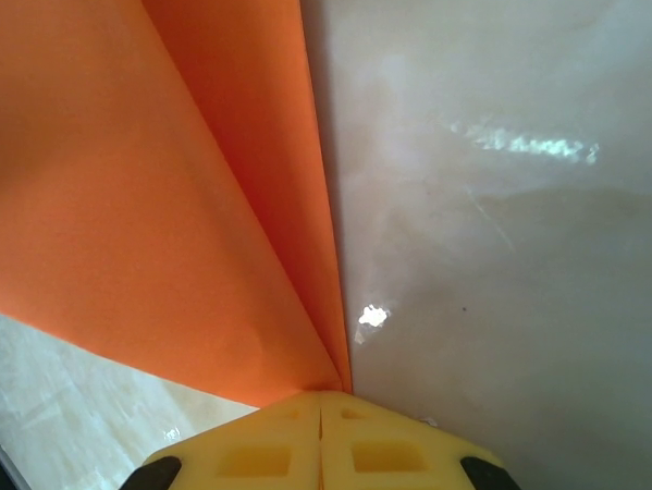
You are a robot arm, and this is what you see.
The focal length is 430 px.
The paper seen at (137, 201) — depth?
3.6in

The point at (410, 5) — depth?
2.7in

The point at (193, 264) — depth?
3.6in

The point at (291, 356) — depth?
3.6in

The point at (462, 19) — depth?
2.5in

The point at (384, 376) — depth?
3.3in

